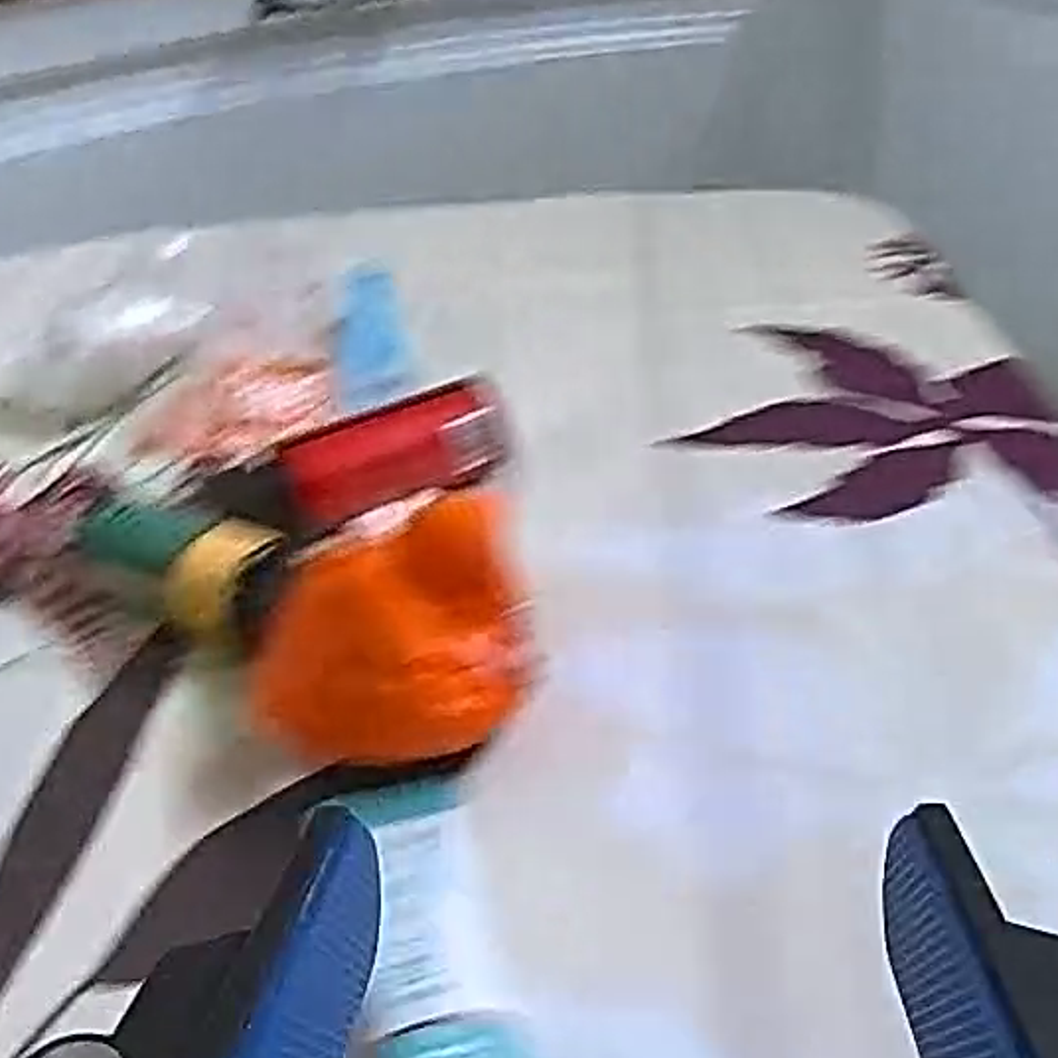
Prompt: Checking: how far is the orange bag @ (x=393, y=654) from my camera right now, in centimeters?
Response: I'd estimate 18.4 centimeters.

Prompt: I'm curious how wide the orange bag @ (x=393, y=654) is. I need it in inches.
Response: About 1.9 inches across.

